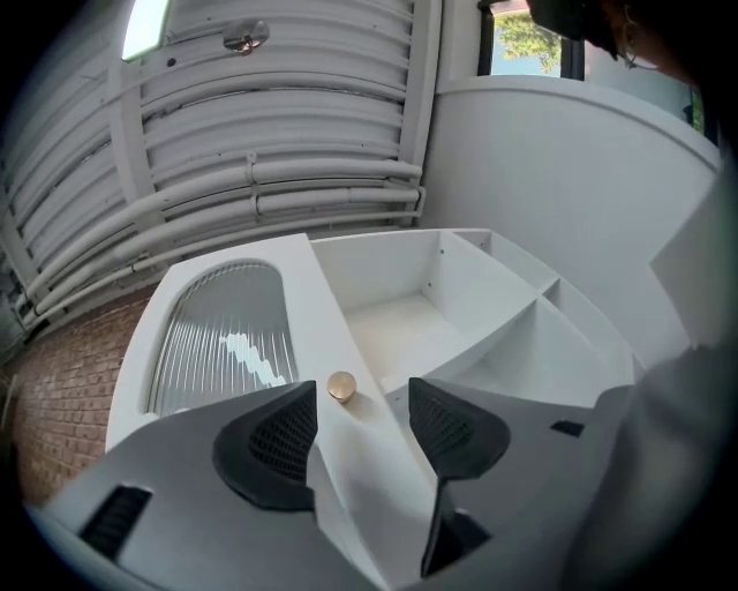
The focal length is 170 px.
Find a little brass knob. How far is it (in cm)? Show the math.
Pixel: (340, 388)
Edge pixels: (333, 398), (350, 373)
Span in the image = √((350 − 333)² + (398 − 373)²) = 30 px
Actual span ≈ 2.1 cm
Distance = focal length × actual span ÷ span in the image = 170 × 2.1 ÷ 30 = 11.9 cm
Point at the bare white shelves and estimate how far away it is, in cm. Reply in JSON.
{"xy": [404, 323], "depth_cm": 52.5}
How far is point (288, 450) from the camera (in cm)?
6.1
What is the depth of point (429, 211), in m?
1.24
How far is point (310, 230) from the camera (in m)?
1.01
